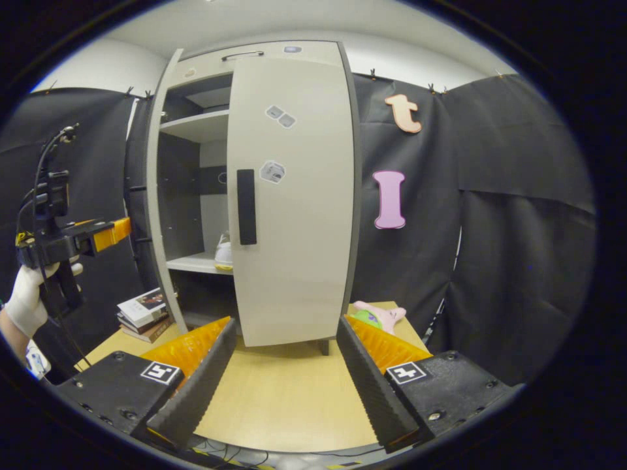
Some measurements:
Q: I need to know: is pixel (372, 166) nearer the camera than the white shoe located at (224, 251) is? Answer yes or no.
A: no
